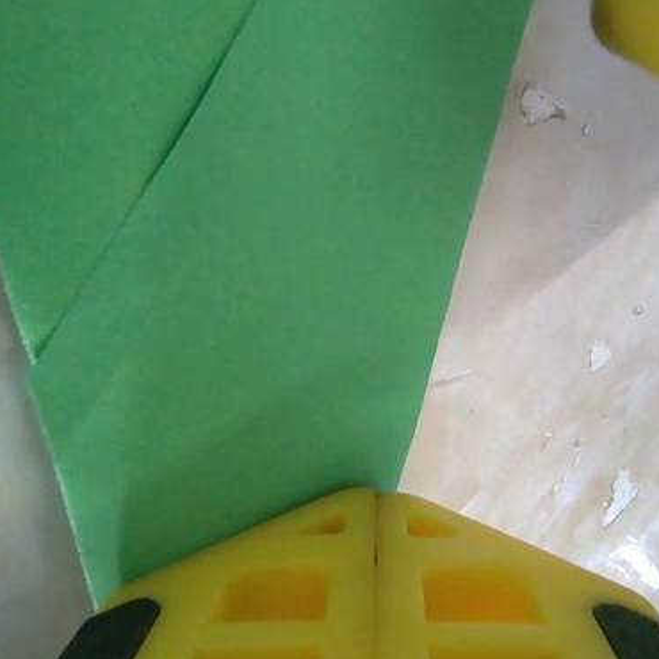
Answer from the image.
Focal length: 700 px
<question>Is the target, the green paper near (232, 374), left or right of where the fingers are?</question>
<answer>Left.</answer>
